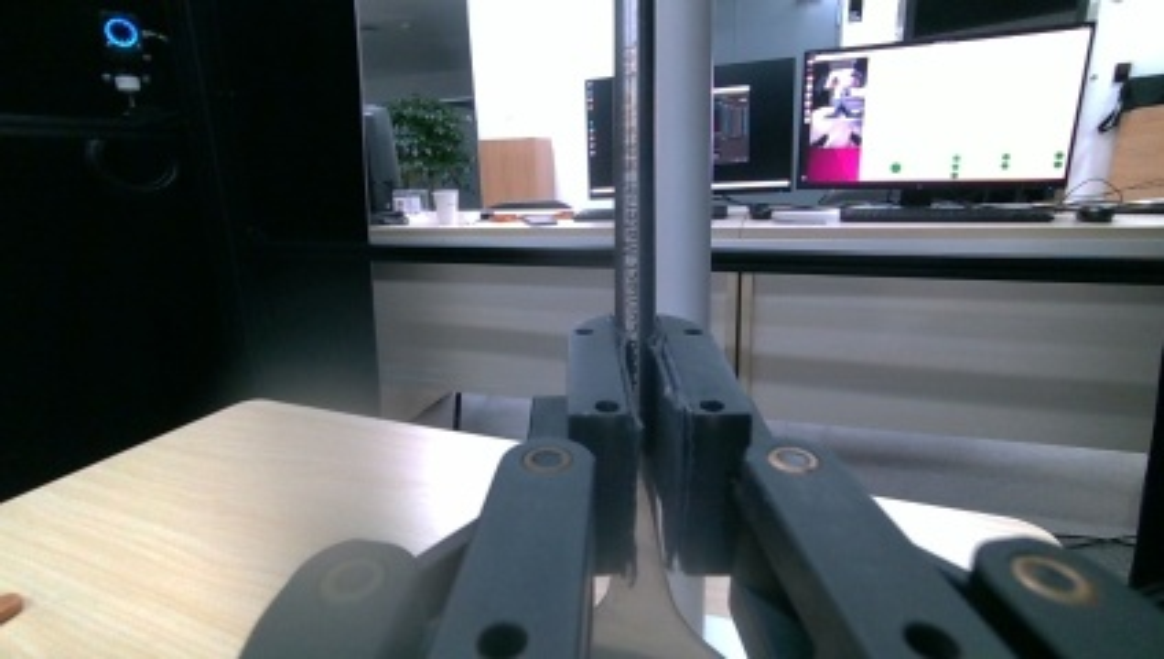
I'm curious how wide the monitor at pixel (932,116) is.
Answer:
1.1 ft
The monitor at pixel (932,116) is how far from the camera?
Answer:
4.7 ft
